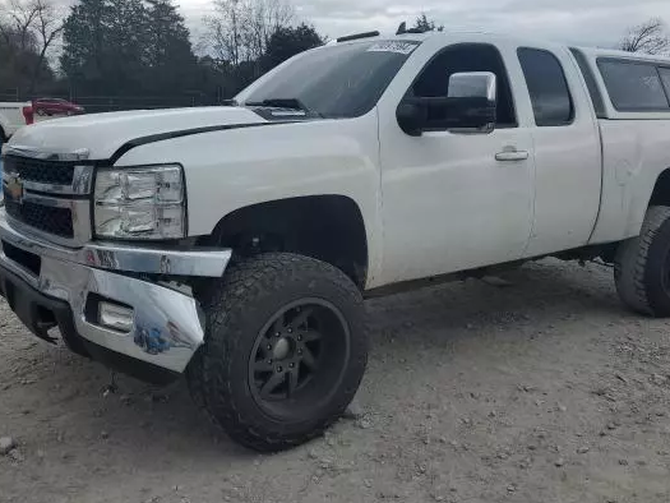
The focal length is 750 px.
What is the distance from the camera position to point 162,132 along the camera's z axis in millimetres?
3225

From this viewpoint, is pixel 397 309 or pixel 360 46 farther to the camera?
pixel 397 309

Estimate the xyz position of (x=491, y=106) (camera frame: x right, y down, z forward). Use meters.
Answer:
(0.77, -0.71, 3.64)

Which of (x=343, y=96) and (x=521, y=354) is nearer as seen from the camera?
(x=343, y=96)

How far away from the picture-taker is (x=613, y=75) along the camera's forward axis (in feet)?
17.2

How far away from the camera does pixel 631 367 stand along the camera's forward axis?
458 cm

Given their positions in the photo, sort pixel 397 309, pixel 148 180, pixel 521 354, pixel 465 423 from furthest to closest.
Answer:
pixel 397 309 → pixel 521 354 → pixel 465 423 → pixel 148 180

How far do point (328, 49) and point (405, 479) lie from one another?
2763mm

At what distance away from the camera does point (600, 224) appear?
5.04 m

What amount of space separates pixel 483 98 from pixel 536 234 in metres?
1.31

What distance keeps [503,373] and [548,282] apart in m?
2.33

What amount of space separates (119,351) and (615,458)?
7.42 ft

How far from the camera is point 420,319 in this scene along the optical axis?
550 cm

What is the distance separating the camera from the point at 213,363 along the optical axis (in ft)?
10.4

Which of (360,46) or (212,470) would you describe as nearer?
(212,470)

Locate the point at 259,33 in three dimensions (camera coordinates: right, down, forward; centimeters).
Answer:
(-486, -1405, 4806)

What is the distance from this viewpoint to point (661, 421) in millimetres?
3807

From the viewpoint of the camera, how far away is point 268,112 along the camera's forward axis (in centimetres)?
378

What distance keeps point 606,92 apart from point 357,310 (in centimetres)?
267

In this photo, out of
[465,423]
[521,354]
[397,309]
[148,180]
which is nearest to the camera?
[148,180]

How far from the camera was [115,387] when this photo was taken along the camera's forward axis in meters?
4.18

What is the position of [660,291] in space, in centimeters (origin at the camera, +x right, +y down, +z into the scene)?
(236, 29, 539)

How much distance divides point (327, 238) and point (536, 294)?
2.89m
